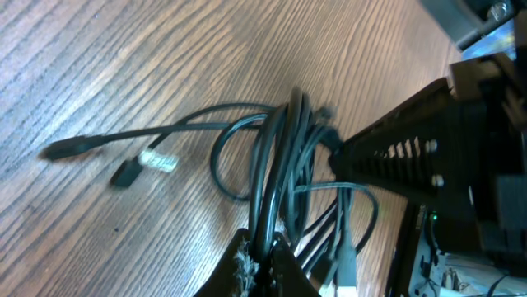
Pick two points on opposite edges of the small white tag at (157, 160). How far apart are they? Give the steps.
Actual size ≈ 2.6 cm
Opposite edges: (139, 155), (175, 166)
Size in pixels = √((175 − 139)² + (166 − 155)²) = 38 px
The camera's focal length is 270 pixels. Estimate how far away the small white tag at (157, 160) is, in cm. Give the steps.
Depth = focal length × actual size / size in pixels = 270 × 2.6 / 38 = 18.5 cm
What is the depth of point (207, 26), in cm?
22.5
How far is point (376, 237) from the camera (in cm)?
32.3
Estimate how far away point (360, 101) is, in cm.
33.2
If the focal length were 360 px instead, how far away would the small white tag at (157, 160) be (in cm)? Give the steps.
Depth = focal length × actual size / size in pixels = 360 × 2.6 / 38 = 24.6 cm
